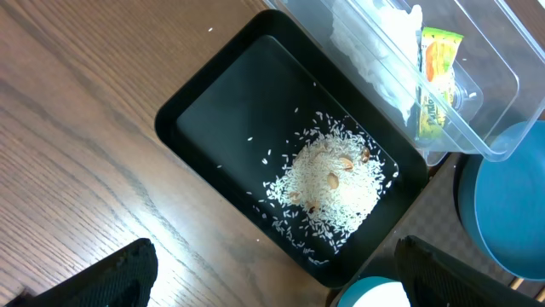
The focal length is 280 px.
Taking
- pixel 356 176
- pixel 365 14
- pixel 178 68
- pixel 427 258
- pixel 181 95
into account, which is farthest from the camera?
pixel 356 176

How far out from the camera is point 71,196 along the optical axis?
11.23 inches

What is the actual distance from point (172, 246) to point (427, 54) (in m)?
0.377

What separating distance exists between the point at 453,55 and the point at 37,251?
1.702 ft

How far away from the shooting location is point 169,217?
0.998ft

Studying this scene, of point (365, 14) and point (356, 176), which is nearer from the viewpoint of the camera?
point (365, 14)

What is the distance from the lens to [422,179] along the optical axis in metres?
0.335

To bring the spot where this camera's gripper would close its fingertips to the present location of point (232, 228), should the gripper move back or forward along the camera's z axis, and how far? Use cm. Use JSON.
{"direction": "forward", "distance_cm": 22.2}

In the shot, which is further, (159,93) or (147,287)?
(159,93)

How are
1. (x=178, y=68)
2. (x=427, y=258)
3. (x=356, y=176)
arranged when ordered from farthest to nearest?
(x=356, y=176) > (x=178, y=68) > (x=427, y=258)

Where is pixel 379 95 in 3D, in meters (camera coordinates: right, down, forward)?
(0.125, -0.071, 0.330)

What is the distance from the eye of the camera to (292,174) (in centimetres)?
33.2

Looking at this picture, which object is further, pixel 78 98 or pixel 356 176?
pixel 356 176

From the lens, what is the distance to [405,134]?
0.347 m

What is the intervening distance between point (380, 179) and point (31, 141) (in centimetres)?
39.4

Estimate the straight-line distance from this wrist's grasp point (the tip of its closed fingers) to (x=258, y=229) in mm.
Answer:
235

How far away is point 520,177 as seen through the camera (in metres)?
0.401

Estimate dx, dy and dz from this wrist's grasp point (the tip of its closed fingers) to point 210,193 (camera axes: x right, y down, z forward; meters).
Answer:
(-0.072, 0.010, 0.219)

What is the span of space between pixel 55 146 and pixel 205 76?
0.171 metres

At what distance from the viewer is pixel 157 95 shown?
30.5cm

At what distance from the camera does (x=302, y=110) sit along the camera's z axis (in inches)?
13.30

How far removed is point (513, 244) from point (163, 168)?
0.481 meters

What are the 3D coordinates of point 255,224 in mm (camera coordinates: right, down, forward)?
(-21, 77, 303)

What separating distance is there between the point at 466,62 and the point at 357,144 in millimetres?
174

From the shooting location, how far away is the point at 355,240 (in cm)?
34.1

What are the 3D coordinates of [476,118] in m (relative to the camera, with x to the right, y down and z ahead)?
(0.253, -0.045, 0.344)

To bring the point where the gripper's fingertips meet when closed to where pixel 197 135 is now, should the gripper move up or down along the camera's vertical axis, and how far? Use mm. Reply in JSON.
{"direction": "up", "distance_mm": 56}
